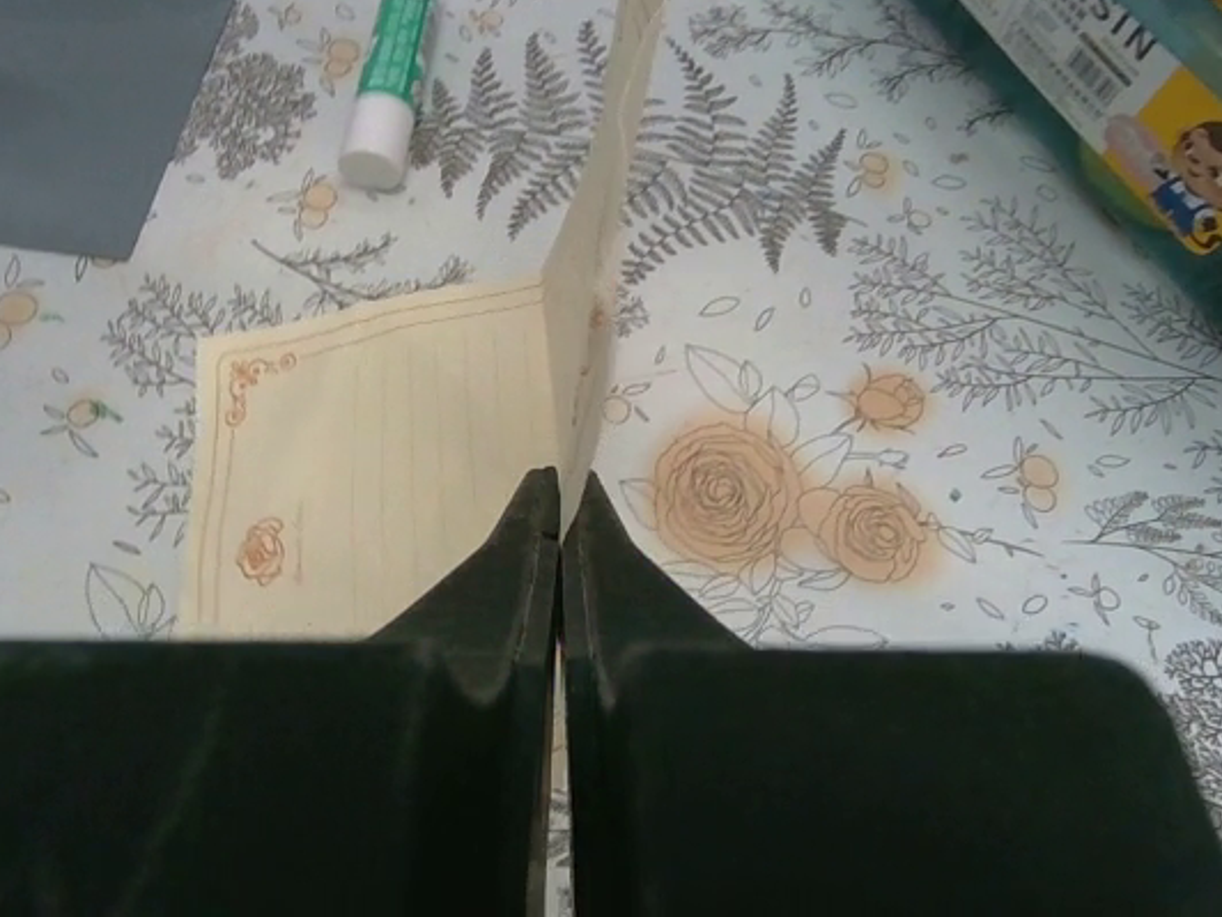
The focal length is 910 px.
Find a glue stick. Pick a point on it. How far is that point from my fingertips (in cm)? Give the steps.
Where the fingertips would meet: at (562, 491), depth ≈ 14.9 cm
Glue stick: at (393, 79), depth ≈ 27.8 cm
Forward = object depth − fingertip depth = 27.8 − 14.9 = 12.9 cm
Right of the fingertips ≈ -5.3 cm
Down from the fingertips ≈ -11.1 cm
Straight-line distance = √(forward² + right² + down²) = √(12.9² + (-5.3)² + (-11.1)²) = 17.8 cm
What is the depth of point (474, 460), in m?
0.247
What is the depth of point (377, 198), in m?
0.283
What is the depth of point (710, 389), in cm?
25.8
